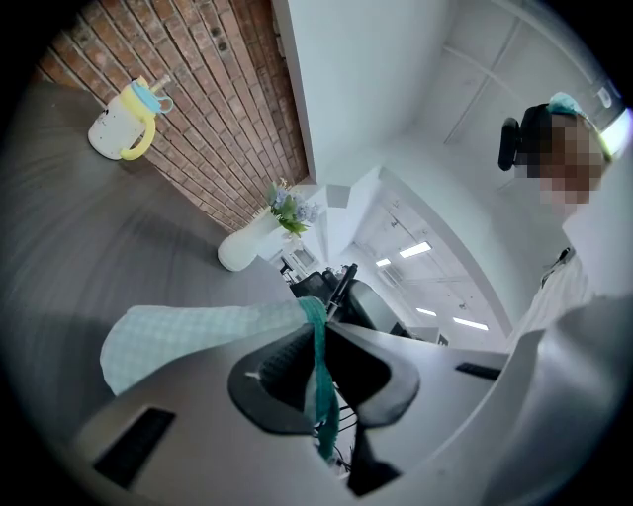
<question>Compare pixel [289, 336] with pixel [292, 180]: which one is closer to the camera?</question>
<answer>Pretty sure it's pixel [289, 336].</answer>
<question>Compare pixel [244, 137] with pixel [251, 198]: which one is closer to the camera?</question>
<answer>Pretty sure it's pixel [244, 137].</answer>
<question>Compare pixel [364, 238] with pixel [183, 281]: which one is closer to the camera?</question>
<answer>Pretty sure it's pixel [183, 281].</answer>
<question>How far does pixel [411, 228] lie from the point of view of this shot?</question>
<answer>The depth is 3.100 metres.</answer>
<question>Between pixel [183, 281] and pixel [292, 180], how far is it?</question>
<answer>About 1.175 metres, straight-line.</answer>
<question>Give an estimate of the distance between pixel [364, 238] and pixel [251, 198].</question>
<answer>Straight line: 4.912 metres.</answer>
